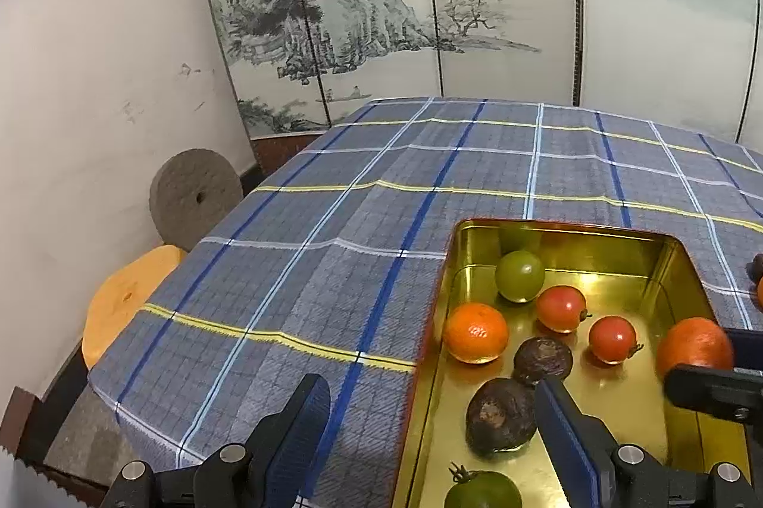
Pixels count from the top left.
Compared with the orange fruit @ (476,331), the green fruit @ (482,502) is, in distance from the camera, closer.
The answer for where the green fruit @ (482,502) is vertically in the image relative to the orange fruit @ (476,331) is down.
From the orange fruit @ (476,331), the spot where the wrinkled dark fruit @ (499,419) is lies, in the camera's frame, 0.9 centimetres right, 4.3 centimetres down and 3.4 centimetres back.
